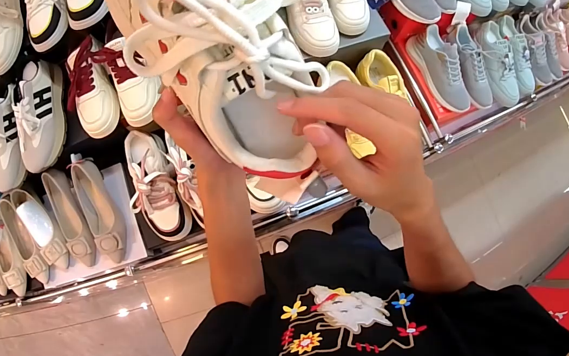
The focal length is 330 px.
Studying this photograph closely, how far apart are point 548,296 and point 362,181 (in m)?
1.61

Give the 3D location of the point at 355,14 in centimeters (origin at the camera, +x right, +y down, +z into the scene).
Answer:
(14.8, -34.2, 63.2)

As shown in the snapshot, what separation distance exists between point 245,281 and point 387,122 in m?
0.28

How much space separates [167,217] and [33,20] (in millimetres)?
489

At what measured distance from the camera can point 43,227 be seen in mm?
605

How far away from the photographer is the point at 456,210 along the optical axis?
1550 millimetres

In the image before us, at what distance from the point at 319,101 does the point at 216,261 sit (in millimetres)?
260

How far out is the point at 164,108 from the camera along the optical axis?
24.5cm

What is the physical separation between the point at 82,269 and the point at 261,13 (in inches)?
29.11

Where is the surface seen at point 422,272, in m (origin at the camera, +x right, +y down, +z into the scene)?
(0.151, 0.109, 0.340)

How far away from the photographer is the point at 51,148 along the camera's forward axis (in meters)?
0.55

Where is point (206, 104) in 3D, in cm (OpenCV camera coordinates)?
(-4.8, -4.4, 19.7)

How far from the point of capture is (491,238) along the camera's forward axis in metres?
1.60

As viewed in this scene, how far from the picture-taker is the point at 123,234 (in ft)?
2.15

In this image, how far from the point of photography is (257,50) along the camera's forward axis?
0.521 feet

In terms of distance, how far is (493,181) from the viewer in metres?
1.63

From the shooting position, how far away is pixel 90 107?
54.9 cm
